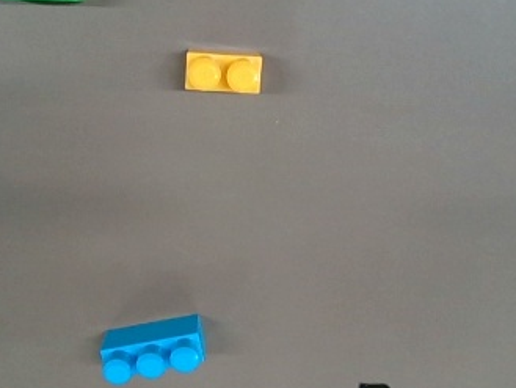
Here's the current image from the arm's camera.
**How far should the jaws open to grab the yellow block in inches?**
1.2 inches

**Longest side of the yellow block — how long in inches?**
2.4 inches

